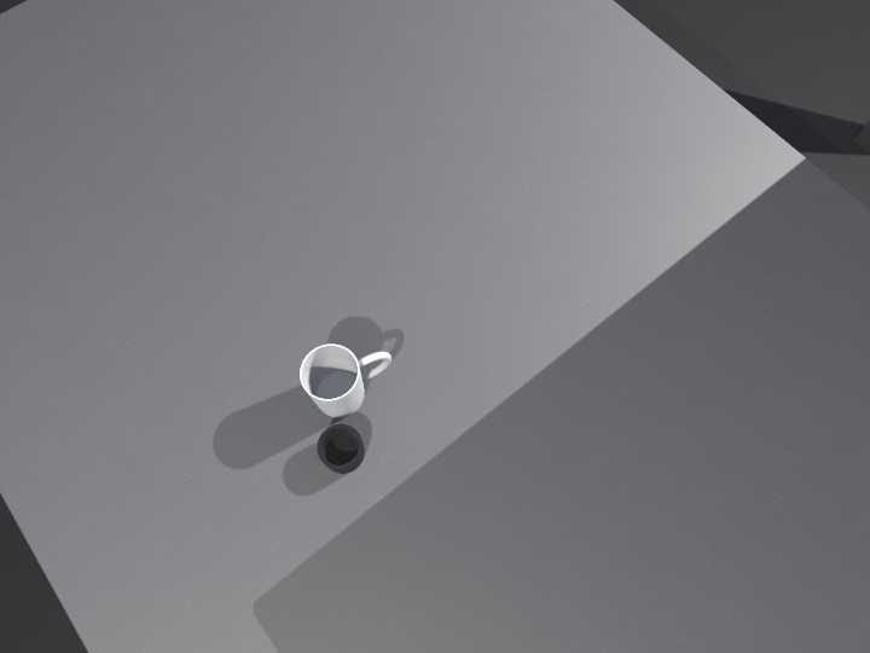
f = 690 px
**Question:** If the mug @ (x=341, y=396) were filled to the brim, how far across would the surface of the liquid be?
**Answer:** 2.6 in

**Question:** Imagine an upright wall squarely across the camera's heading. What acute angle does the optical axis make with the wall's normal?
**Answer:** 68 degrees

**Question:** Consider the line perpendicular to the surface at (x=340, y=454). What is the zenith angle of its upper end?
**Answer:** 0 degrees

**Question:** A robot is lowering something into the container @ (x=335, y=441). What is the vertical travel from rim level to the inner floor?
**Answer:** 1.3 in

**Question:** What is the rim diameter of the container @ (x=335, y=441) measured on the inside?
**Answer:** 1.8 in

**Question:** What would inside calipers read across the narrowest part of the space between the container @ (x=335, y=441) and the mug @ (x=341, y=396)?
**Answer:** 0.6 in

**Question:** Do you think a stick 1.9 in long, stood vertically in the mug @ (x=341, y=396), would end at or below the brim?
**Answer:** Yes

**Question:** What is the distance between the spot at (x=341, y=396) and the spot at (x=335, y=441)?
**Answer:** 3.7 in

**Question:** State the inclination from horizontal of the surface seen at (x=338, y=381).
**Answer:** 0 degrees

